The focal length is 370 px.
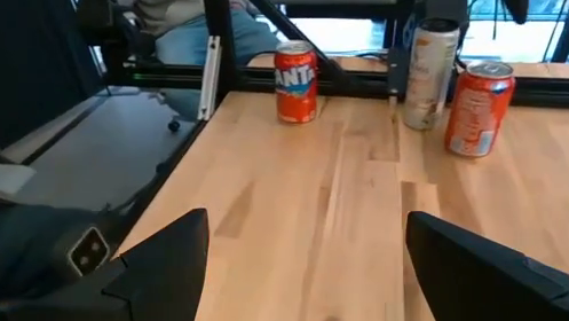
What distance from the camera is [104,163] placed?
1966mm

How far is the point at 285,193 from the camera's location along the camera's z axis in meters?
0.487

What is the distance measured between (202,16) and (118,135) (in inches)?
40.20

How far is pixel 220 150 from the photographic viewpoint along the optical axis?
572 millimetres

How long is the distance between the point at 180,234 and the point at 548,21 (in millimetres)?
3670

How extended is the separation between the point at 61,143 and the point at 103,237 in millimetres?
2067

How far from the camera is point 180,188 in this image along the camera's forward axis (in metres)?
0.506

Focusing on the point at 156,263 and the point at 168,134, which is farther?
the point at 168,134

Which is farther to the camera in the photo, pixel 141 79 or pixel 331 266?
pixel 141 79

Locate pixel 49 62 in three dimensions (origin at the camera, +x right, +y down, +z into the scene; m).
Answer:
(-1.422, -0.592, 2.219)

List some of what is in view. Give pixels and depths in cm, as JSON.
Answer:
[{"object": "person", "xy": [172, 0], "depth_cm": 148.8}]

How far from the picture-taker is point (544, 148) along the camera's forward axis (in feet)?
1.738

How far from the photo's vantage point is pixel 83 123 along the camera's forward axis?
232.9cm

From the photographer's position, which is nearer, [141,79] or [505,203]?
[505,203]

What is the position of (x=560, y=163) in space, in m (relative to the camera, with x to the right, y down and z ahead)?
(0.374, 0.004, 0.500)

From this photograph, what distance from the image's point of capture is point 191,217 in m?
0.100

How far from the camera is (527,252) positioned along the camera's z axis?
0.390 m

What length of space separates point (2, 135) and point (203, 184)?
2116mm
